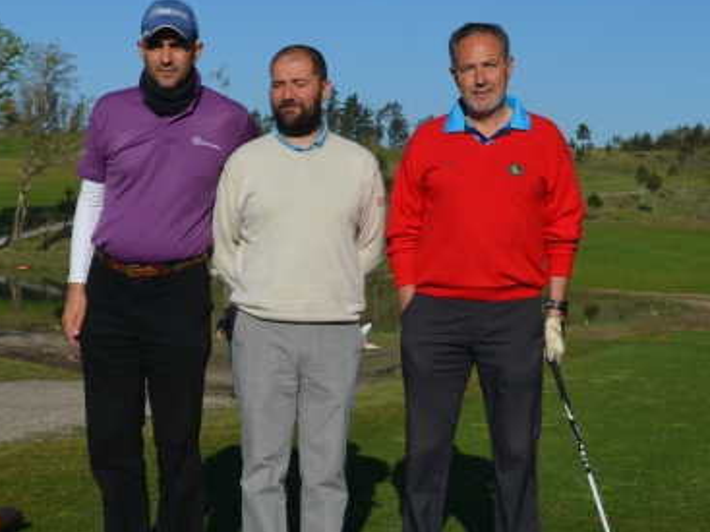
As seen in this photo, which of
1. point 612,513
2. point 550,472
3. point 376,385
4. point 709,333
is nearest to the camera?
point 612,513

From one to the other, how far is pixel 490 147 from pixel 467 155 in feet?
0.36

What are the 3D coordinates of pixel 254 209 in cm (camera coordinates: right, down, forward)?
(-44, -25, 557)

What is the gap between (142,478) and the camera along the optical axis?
611 centimetres

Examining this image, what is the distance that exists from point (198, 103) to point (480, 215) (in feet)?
4.63

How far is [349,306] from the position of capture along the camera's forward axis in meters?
5.65

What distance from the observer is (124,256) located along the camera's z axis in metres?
5.82

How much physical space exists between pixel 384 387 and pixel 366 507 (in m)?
11.1

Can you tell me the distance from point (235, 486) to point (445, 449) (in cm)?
329

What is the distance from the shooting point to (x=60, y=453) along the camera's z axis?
10.9 metres

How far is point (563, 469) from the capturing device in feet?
31.3

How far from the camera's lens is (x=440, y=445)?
5769 millimetres

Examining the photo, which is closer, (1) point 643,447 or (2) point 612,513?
(2) point 612,513

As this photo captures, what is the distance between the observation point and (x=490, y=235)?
5.60 m

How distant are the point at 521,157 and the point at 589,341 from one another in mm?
24425

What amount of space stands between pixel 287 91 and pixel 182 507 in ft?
6.61

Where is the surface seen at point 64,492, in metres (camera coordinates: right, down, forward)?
(-1.96, 1.53, 8.50)

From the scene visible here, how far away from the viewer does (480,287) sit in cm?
561

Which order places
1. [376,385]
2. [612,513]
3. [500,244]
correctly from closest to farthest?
[500,244]
[612,513]
[376,385]

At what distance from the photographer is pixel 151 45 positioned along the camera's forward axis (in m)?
5.75

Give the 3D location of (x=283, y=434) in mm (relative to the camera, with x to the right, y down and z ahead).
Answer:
(-324, 760, 5738)

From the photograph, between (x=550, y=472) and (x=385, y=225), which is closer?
(x=385, y=225)

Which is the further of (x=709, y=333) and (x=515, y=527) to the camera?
(x=709, y=333)
